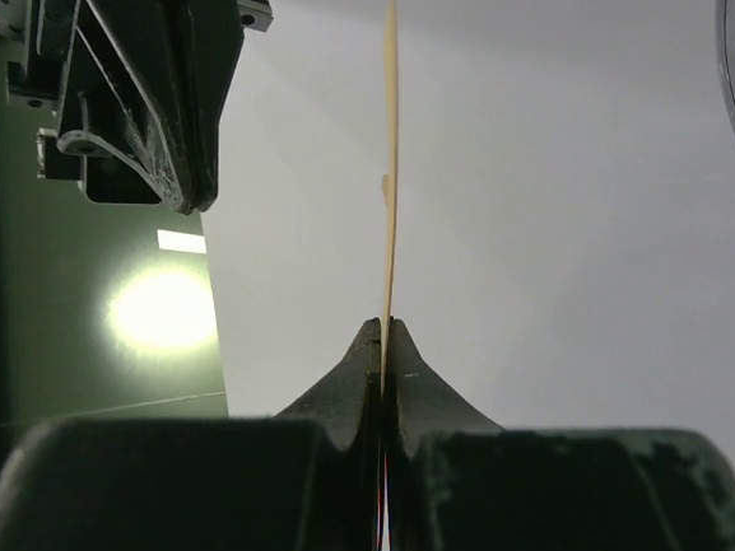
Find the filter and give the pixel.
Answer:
(391, 152)

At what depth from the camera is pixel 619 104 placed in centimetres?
64.0

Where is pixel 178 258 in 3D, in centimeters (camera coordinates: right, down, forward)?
(-74.9, -6.7, 202.0)

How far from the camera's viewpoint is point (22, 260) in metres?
2.436

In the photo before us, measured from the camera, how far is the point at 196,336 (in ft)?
6.499

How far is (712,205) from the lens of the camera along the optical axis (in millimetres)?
596

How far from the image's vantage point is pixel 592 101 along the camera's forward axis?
0.654m

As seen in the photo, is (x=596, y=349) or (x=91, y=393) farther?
(x=91, y=393)

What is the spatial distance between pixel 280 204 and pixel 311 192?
0.072 m

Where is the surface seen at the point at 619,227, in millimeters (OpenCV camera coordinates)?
(333, -64, 640)

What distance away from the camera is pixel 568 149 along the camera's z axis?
66.7 cm

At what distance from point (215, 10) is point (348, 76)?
69.3 centimetres

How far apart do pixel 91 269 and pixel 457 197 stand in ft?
6.594

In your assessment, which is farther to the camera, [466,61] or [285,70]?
[285,70]

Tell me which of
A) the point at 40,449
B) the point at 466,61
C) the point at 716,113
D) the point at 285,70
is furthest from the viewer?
the point at 285,70

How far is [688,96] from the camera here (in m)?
0.607

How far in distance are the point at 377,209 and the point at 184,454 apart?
32.49 inches

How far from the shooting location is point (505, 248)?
70.3cm
